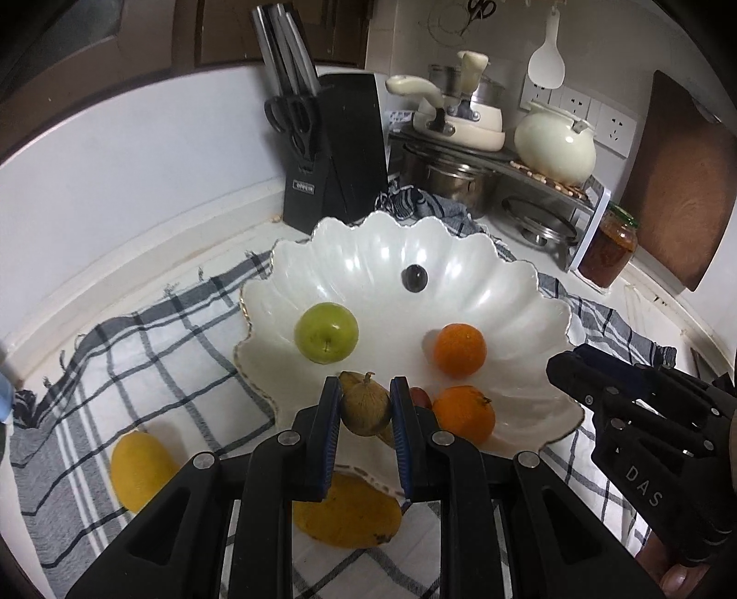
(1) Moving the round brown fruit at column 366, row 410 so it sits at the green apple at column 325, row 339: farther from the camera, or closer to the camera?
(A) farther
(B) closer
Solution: (A)
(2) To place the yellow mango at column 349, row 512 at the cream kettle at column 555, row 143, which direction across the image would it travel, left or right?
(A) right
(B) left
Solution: (A)
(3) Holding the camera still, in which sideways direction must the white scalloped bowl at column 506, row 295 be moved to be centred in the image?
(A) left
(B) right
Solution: (A)
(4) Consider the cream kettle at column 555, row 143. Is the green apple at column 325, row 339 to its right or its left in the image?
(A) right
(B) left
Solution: (B)
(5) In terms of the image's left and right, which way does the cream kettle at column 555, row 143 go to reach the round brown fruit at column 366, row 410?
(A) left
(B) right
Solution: (A)
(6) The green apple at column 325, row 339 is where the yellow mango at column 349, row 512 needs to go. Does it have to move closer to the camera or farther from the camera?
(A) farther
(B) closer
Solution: (A)
